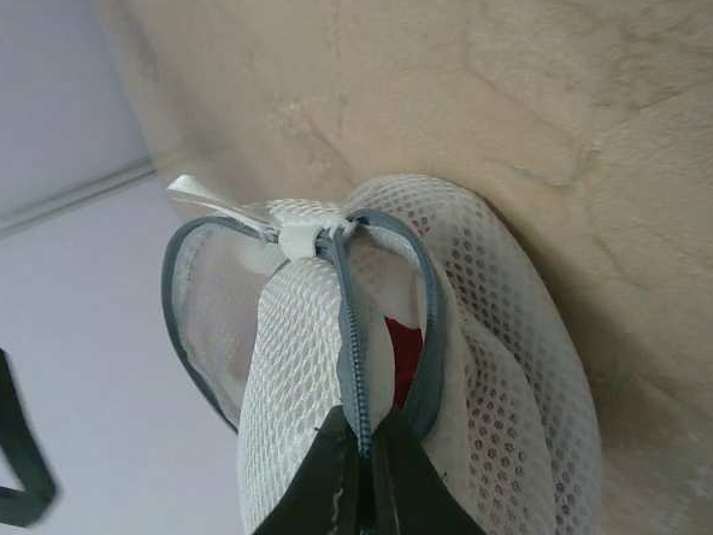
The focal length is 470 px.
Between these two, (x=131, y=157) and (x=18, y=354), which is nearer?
(x=18, y=354)

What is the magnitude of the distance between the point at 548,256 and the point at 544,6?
0.070 metres

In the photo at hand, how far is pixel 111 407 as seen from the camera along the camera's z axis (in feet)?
2.164

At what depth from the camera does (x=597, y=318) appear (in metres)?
0.139

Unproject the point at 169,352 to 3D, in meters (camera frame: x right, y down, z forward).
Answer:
(-0.284, 0.129, 0.715)

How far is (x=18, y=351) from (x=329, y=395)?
2.522ft

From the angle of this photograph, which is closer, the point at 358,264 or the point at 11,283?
the point at 358,264

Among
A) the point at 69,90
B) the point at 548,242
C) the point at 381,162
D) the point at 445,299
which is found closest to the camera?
the point at 445,299

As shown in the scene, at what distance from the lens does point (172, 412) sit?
664mm

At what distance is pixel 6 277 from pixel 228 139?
0.615m

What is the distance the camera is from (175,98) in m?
0.451

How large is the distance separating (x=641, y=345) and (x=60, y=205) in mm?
927

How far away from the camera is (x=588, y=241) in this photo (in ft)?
0.425

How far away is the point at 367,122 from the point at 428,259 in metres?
0.091

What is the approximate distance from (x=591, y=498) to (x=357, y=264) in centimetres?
9.3

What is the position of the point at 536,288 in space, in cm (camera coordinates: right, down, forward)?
(5.4, 0.6, 13.9)

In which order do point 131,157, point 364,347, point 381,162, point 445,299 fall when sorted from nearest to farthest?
point 364,347, point 445,299, point 381,162, point 131,157

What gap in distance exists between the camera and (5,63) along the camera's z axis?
0.639 m

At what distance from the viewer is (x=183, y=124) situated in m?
0.474

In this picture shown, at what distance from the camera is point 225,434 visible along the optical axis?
0.655 m

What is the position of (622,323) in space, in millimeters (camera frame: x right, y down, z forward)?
(76, 16, 133)

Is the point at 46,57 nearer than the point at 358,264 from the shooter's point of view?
No

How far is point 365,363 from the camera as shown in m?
0.090
